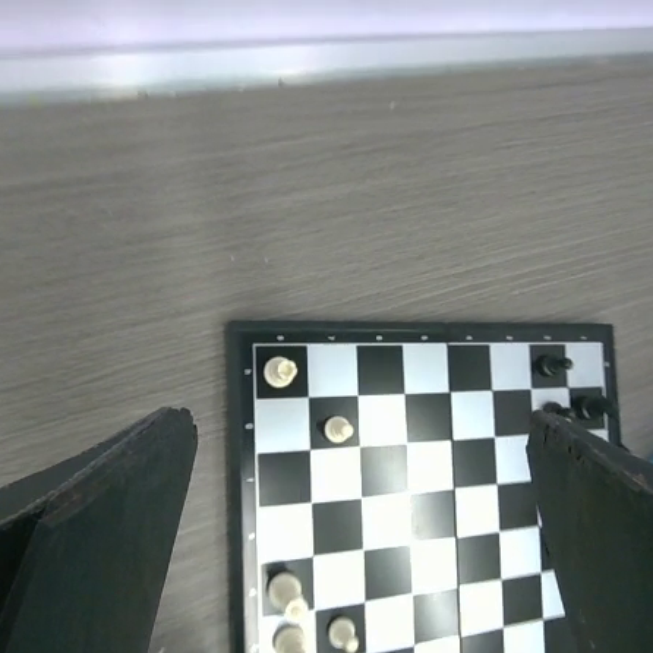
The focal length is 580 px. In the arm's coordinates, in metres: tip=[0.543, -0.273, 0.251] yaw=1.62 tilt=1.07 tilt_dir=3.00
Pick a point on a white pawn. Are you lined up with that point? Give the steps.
White pawn: at (286, 593)
Going straight down, the gripper lands at: (252, 435)
Error right in the image ≈ 0.023 m
Error up in the image ≈ -0.090 m
Image right, in the arm's axes = (cos(yaw), sin(yaw)) = (cos(1.62), sin(1.62)) = (-0.049, 0.999)
Image up, in the arm's axes = (-sin(yaw), cos(yaw)) = (-0.999, -0.049)
Move = error right * image right + error up * image up = 0.023 * (-0.049, 0.999) + (-0.090) * (-0.999, -0.049) = (0.089, 0.027) m
New position = tip + move = (0.543, -0.273) + (0.089, 0.027) = (0.632, -0.246) m
Distance to move = sqrt(0.089^2 + 0.027^2) = 0.093 m
Lined up (within 0.02 m)? 0.093 >= 0.02, so no
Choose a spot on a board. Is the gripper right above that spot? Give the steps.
Board: at (406, 527)
Going straight down, the gripper lands at: (252, 435)
Error right in the image ≈ 0.098 m
Error up in the image ≈ -0.058 m
Image right, in the arm's axes = (cos(yaw), sin(yaw)) = (cos(1.62), sin(1.62)) = (-0.049, 0.999)
Image up, in the arm's axes = (-sin(yaw), cos(yaw)) = (-0.999, -0.049)
Move = error right * image right + error up * image up = 0.098 * (-0.049, 0.999) + (-0.058) * (-0.999, -0.049) = (0.053, 0.101) m
New position = tip + move = (0.543, -0.273) + (0.053, 0.101) = (0.596, -0.172) m
Distance to move = sqrt(0.053^2 + 0.101^2) = 0.114 m
Lined up (within 0.02 m)? 0.114 >= 0.02, so no
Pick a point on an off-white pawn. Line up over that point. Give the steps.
Off-white pawn: at (289, 640)
Going straight down, the gripper lands at: (252, 435)
Error right in the image ≈ 0.024 m
Error up in the image ≈ -0.117 m
Image right, in the arm's axes = (cos(yaw), sin(yaw)) = (cos(1.62), sin(1.62)) = (-0.049, 0.999)
Image up, in the arm's axes = (-sin(yaw), cos(yaw)) = (-0.999, -0.049)
Move = error right * image right + error up * image up = 0.024 * (-0.049, 0.999) + (-0.117) * (-0.999, -0.049) = (0.116, 0.030) m
New position = tip + move = (0.543, -0.273) + (0.116, 0.030) = (0.659, -0.243) m
Distance to move = sqrt(0.116^2 + 0.030^2) = 0.120 m
Lined up before moving (within 0.02 m)? 0.120 >= 0.02, so no
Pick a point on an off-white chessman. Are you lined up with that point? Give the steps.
Off-white chessman: at (278, 369)
Going straight down, the gripper lands at: (252, 435)
Error right in the image ≈ 0.014 m
Error up in the image ≈ 0.038 m
Image right, in the arm's axes = (cos(yaw), sin(yaw)) = (cos(1.62), sin(1.62)) = (-0.049, 0.999)
Image up, in the arm's axes = (-sin(yaw), cos(yaw)) = (-0.999, -0.049)
Move = error right * image right + error up * image up = 0.014 * (-0.049, 0.999) + 0.038 * (-0.999, -0.049) = (-0.039, 0.012) m
New position = tip + move = (0.543, -0.273) + (-0.039, 0.012) = (0.504, -0.261) m
Distance to move = sqrt((-0.039)^2 + 0.012^2) = 0.041 m
Lined up (within 0.02 m)? 0.041 >= 0.02, so no
